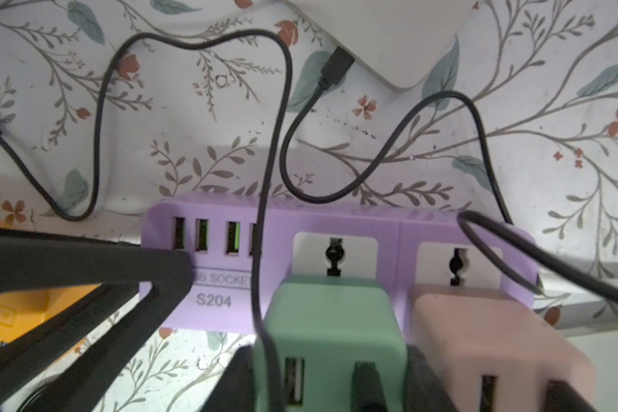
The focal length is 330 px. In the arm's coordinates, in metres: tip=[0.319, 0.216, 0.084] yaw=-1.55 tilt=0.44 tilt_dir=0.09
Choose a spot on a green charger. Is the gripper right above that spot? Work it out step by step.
Green charger: at (330, 322)
Spot straight below the gripper: (330, 368)
Gap right in the picture ≈ 0.000 m
Gap up in the picture ≈ 0.014 m
Picture right, in the arm's axes = (cos(yaw), sin(yaw)) = (cos(-1.55), sin(-1.55)) = (0.021, -1.000)
Picture up, in the arm's axes = (-sin(yaw), cos(yaw)) = (1.000, 0.021)
Move = gap right * picture right + gap up * picture up = 0.000 * (0.021, -1.000) + 0.014 * (1.000, 0.021) = (0.014, 0.000) m
Target = tip + move = (0.319, 0.216) + (0.014, 0.000) = (0.333, 0.216) m
Length of the move = sqrt(0.014^2 + 0.000^2) = 0.014 m
Lined up (within 0.02 m)? 0.014 < 0.02, so yes
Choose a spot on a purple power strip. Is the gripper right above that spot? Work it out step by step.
Purple power strip: at (216, 304)
Spot straight below the gripper: (330, 368)
Gap right in the picture ≈ -0.047 m
Gap up in the picture ≈ 0.003 m
Picture right, in the arm's axes = (cos(yaw), sin(yaw)) = (cos(-1.55), sin(-1.55)) = (0.021, -1.000)
Picture up, in the arm's axes = (-sin(yaw), cos(yaw)) = (1.000, 0.021)
Move = gap right * picture right + gap up * picture up = -0.047 * (0.021, -1.000) + 0.003 * (1.000, 0.021) = (0.002, 0.047) m
Target = tip + move = (0.319, 0.216) + (0.002, 0.047) = (0.321, 0.263) m
Length of the move = sqrt(0.002^2 + 0.047^2) = 0.047 m
Lined up (within 0.02 m)? 0.047 >= 0.02, so no
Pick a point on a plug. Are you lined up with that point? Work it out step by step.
Plug: at (496, 355)
Spot straight below the gripper: (330, 368)
Gap right in the picture ≈ 0.046 m
Gap up in the picture ≈ 0.006 m
Picture right, in the arm's axes = (cos(yaw), sin(yaw)) = (cos(-1.55), sin(-1.55)) = (0.021, -1.000)
Picture up, in the arm's axes = (-sin(yaw), cos(yaw)) = (1.000, 0.021)
Move = gap right * picture right + gap up * picture up = 0.046 * (0.021, -1.000) + 0.006 * (1.000, 0.021) = (0.007, -0.046) m
Target = tip + move = (0.319, 0.216) + (0.007, -0.046) = (0.326, 0.170) m
Length of the move = sqrt(0.007^2 + (-0.046)^2) = 0.047 m
Lined up (within 0.02 m)? 0.047 >= 0.02, so no
